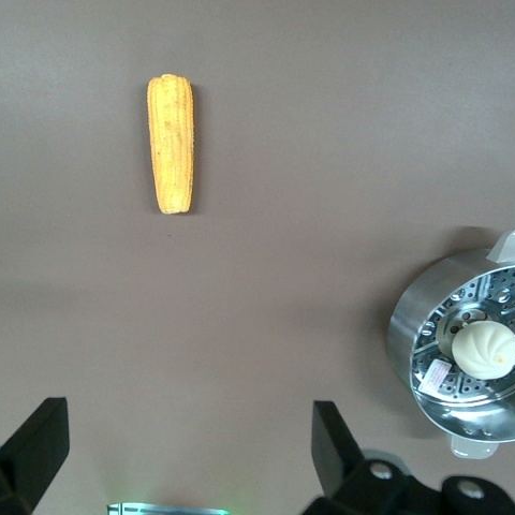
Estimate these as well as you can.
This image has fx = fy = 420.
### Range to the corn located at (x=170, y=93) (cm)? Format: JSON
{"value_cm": 44.9}

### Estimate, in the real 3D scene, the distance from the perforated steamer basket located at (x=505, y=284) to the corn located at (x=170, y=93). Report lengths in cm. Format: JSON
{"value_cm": 48.8}

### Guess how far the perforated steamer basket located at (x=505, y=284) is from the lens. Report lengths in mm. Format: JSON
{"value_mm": 540}

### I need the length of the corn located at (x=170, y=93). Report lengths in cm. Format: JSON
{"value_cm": 15.2}

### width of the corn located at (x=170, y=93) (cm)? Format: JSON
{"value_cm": 4.7}

